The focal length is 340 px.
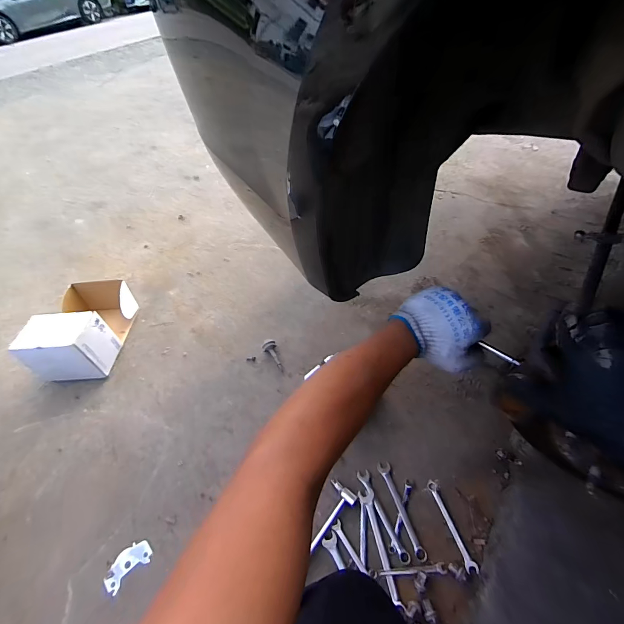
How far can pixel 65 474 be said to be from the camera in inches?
36.49

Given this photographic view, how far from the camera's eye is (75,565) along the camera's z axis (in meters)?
0.785

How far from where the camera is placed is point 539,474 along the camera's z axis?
0.760 m

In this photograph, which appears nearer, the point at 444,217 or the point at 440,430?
the point at 440,430

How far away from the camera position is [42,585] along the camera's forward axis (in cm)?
77.7

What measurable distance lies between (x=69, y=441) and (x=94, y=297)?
0.498m

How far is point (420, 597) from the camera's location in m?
0.665

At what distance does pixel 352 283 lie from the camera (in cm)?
56.8

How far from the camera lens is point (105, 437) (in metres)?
0.966

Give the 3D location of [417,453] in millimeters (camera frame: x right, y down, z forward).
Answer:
(270, 363, 863)

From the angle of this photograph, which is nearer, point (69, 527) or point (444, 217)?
point (69, 527)

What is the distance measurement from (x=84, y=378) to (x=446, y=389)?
3.747ft

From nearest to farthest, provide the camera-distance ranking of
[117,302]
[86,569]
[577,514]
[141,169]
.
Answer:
[577,514] < [86,569] < [117,302] < [141,169]

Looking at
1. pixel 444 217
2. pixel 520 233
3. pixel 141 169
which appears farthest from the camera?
pixel 141 169

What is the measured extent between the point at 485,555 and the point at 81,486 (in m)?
0.992

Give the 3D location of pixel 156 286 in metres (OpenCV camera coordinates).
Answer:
(-0.655, -0.106, 1.417)

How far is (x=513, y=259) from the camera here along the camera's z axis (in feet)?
4.450

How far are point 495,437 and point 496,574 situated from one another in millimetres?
307

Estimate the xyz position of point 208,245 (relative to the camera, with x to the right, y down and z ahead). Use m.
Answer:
(-0.464, -0.301, 1.517)

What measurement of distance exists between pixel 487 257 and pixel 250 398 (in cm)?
103.7

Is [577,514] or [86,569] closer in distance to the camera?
[577,514]

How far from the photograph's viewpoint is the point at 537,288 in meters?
1.221

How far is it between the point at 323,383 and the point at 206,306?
105.4cm
